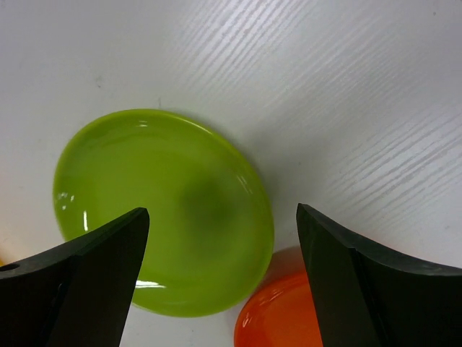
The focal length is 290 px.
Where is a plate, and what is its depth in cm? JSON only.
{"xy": [156, 160], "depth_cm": 18.7}
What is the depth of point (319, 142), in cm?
16.5
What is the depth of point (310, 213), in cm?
12.6
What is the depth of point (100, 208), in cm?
20.6
